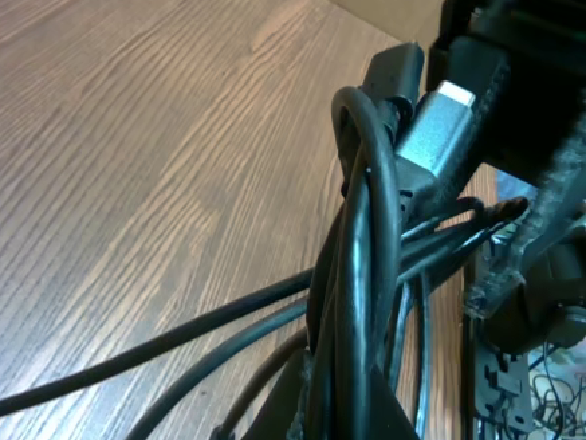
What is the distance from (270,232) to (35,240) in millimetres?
204

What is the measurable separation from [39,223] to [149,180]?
10.2 cm

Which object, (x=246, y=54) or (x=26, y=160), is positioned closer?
(x=26, y=160)

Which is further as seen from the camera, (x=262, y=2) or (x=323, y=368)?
(x=262, y=2)

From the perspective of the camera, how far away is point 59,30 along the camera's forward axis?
526 millimetres

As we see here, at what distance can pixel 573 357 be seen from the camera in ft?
4.579

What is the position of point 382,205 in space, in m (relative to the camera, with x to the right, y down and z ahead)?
(0.017, -0.003, 0.081)

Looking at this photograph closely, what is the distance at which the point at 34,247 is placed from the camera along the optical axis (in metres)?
0.378

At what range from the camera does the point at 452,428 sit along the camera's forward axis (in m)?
0.403

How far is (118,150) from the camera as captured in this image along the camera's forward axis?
0.459 m

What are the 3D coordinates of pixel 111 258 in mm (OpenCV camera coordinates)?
(-154, 33, 394)

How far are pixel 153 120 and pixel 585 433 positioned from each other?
162.7 cm

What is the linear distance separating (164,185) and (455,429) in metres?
0.372

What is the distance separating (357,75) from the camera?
2.255ft

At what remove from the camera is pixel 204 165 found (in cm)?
48.4

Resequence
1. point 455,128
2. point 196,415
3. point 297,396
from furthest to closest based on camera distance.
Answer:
point 196,415 → point 455,128 → point 297,396

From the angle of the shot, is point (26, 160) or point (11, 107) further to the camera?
point (11, 107)

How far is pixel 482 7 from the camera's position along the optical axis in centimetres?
15.6

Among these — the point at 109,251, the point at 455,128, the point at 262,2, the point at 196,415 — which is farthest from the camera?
the point at 262,2

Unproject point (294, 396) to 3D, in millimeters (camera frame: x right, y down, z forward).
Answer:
(0, 29, 72)

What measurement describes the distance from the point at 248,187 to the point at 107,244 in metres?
0.154

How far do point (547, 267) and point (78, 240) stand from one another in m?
0.407

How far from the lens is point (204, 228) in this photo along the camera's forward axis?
44.0 cm
